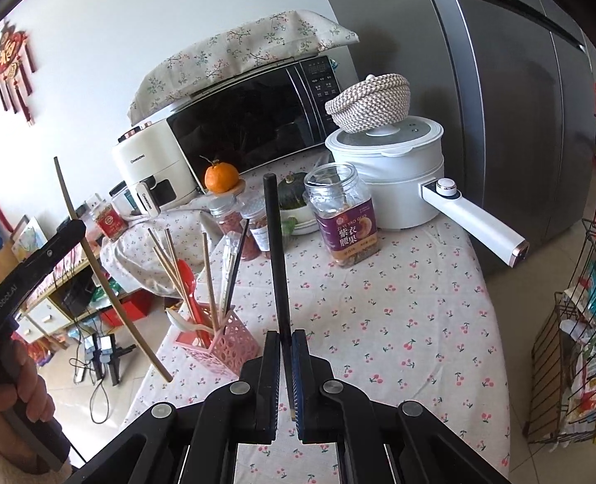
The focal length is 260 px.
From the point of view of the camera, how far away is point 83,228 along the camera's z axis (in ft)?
0.49

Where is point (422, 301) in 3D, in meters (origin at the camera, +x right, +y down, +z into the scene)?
(0.188, 0.084, 0.344)

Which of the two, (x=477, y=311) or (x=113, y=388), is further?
(x=113, y=388)

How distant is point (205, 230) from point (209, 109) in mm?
355

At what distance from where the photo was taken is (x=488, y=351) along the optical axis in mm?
238

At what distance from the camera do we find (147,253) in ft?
2.42

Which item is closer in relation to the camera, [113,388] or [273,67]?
[273,67]

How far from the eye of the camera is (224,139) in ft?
2.00

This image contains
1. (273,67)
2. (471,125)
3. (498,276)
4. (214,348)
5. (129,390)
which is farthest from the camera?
(129,390)

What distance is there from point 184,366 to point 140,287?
0.56 metres

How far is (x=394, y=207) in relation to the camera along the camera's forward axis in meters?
0.43

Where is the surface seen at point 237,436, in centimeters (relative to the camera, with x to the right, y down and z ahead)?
(-1.8, 5.7, 5.8)

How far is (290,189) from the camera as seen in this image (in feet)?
1.76

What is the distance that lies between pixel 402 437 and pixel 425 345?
28.5cm

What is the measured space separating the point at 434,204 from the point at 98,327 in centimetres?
142.5

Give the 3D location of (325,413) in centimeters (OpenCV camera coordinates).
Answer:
(0.9, 5.2, 6.5)

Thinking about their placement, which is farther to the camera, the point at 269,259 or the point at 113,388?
the point at 113,388

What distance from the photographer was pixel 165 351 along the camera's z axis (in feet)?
1.37

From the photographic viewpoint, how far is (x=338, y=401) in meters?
0.07

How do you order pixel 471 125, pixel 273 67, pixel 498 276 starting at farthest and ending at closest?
pixel 498 276 → pixel 273 67 → pixel 471 125

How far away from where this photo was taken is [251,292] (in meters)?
0.47

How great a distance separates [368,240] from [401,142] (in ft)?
0.60

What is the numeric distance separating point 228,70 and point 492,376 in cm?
75.2
